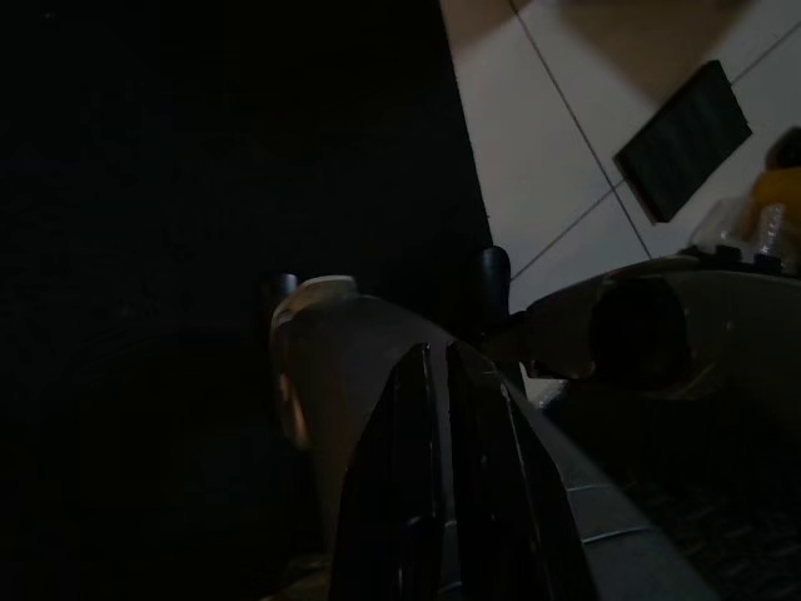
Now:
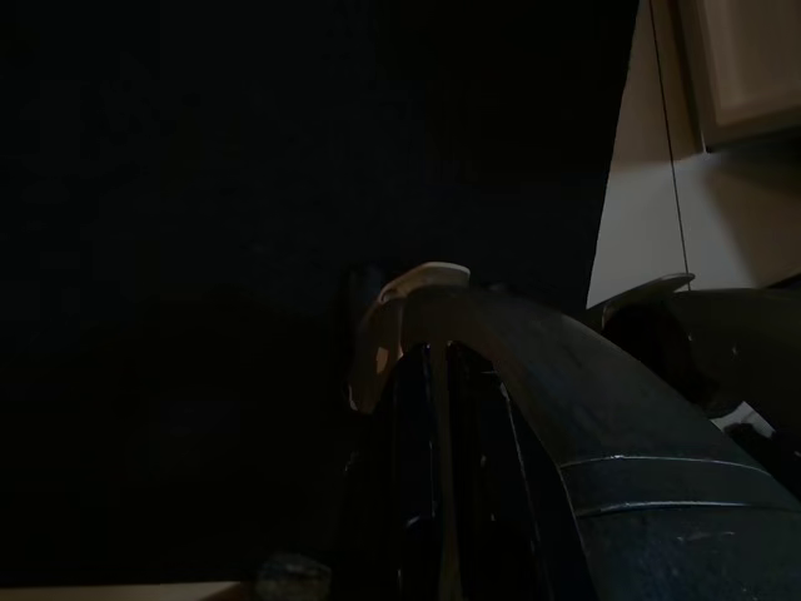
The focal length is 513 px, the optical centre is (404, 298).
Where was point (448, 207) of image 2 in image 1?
[293, 170]
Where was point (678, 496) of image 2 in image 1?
on the gripper
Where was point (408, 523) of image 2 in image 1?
on the gripper
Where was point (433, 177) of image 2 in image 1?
[264, 147]
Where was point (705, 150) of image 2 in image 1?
out of view
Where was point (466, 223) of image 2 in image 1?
[319, 178]
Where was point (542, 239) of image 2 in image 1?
[407, 159]
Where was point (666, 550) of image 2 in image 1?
on the gripper
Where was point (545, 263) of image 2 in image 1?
[419, 181]
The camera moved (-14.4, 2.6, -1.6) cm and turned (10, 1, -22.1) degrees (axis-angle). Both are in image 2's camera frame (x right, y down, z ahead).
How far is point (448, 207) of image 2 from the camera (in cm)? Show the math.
In image 1: (293, 170)
Lens distortion: small
With the camera's turn undone = (293, 170) rotated by (-10, -1, 22.1) degrees = (326, 227)
Shift in x = 326 − 448 = -122 px
Pixels from centre = 326 − 404 = -78 px
Depth = (focal length × move right − pixels from centre × move ahead) / shift = (513 × (-14.4) − (-78) × (-1.6)) / (-122) = (-7387.2 − 124.8) / (-122) = -7512 / (-122) = 61.6 cm
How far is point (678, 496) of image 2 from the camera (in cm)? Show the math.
In image 1: it moves with the camera, so can't triangulate
Estimated depth ≈ 10.6 cm
